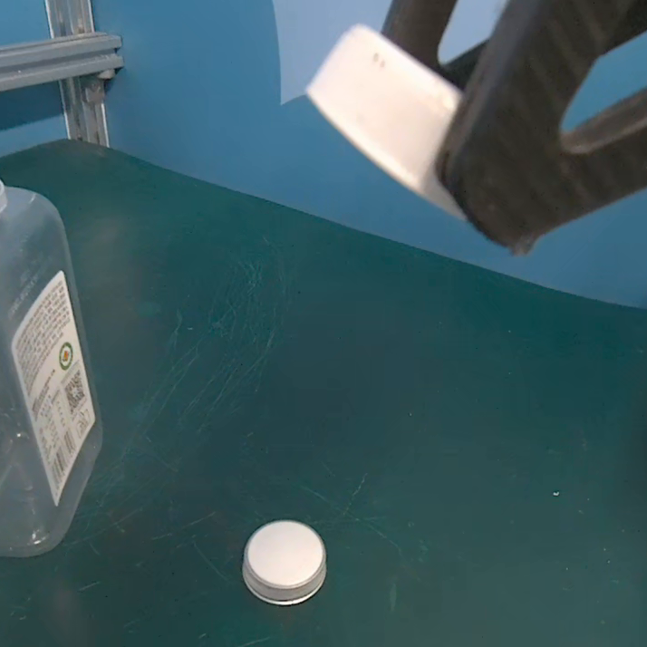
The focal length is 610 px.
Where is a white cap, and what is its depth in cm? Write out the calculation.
Pixel: (285, 549)
Edges: (244, 562), (324, 562)
Size in pixels = 324 - 244 = 80 px
Actual size ≈ 3.7 cm
Depth = focal length * actual size / size in pixels = 610 * 3.7 / 80 = 28.2 cm
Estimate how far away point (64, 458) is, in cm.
26.7
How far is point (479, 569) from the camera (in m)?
0.306
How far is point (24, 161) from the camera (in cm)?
59.3
